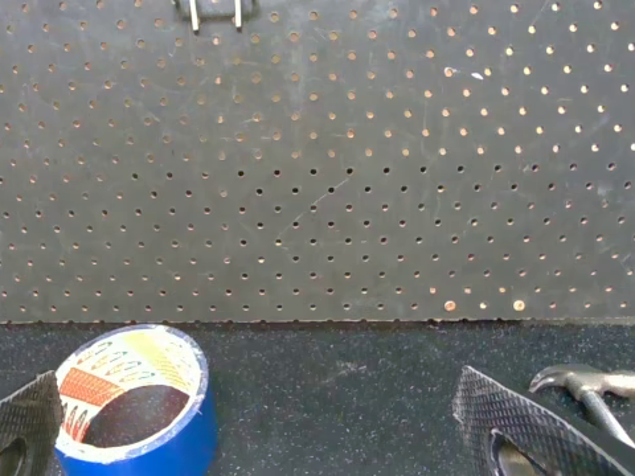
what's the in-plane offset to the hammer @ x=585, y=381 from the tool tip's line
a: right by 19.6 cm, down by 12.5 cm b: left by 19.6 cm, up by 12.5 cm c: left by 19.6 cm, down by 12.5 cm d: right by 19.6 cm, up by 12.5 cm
a
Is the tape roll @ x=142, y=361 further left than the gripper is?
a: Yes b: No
a
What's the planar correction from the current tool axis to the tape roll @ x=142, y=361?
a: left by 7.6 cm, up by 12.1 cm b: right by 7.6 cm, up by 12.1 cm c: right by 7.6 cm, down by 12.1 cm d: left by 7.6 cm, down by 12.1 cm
d
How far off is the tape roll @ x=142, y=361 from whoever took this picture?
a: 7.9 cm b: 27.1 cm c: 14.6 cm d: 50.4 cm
b
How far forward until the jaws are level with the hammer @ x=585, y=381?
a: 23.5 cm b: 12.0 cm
b
